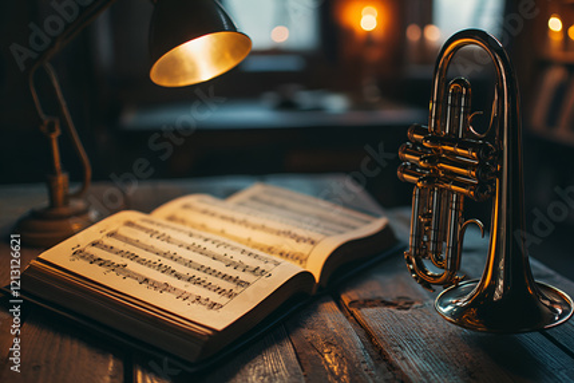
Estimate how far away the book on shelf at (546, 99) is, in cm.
304.9
